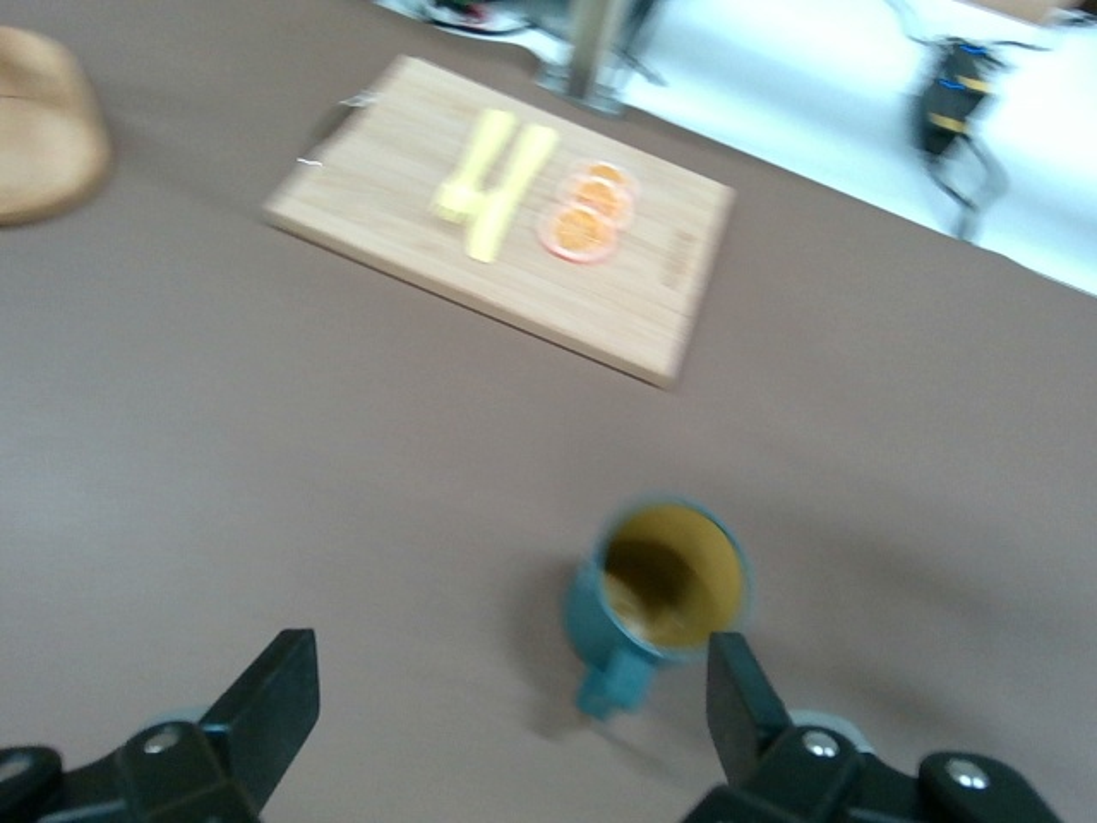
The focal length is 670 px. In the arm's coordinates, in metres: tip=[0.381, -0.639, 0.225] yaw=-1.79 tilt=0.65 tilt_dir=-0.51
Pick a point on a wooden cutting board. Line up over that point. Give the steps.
Wooden cutting board: pixel (623, 312)
Spot straight below the gripper: (450, 746)
Error right in the image ≈ 0.114 m
Error up in the image ≈ 0.303 m
Image right, in the arm's axes = (cos(yaw), sin(yaw)) = (cos(-1.79), sin(-1.79)) = (-0.217, -0.976)
Image up, in the arm's axes = (-sin(yaw), cos(yaw)) = (0.976, -0.217)
Move = error right × image right + error up × image up = 0.114 × (-0.217, -0.976) + 0.303 × (0.976, -0.217) = (0.271, -0.177) m
Target = tip + move = (0.381, -0.639) + (0.271, -0.177) = (0.652, -0.816) m
Length of the move = √(0.271² + (-0.177)²) = 0.324 m
Lined up to begin with (within 0.02 m)? 0.324 ≥ 0.02, so no
